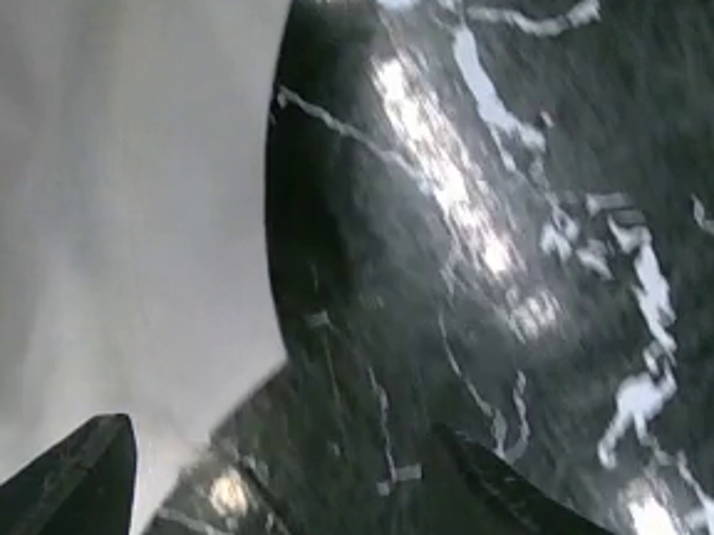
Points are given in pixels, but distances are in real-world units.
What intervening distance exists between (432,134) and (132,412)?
2.93 inches

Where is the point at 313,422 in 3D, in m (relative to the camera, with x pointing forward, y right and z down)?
(0.191, -0.009, 0.031)

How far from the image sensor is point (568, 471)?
20.3 centimetres

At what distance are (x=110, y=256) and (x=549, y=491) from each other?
103 millimetres

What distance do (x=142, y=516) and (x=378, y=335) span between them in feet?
0.190

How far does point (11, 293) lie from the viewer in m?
0.147

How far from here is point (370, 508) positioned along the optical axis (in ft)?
0.654

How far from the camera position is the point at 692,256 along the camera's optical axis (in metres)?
0.190

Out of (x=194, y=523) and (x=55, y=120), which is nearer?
(x=55, y=120)

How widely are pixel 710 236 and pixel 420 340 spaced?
5.8 cm

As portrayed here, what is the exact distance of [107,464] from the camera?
5.08 inches

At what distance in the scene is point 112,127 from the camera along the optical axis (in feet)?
0.529

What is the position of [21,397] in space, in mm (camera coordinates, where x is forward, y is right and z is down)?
(158, -57, 22)

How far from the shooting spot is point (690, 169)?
18.4 cm

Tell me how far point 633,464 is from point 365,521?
5.7 centimetres

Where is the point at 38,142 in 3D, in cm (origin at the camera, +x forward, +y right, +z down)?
(14.7, -4.9, -1.9)

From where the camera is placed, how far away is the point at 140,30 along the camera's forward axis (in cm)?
15.7

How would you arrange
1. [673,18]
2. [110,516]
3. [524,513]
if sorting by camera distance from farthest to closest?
[673,18] → [110,516] → [524,513]

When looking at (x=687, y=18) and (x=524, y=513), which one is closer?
(x=524, y=513)

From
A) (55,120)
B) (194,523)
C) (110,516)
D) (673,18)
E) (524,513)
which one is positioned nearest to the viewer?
(524,513)

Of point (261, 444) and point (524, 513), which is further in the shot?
point (261, 444)

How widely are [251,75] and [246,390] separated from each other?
0.188ft

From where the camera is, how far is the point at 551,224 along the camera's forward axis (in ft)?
0.603
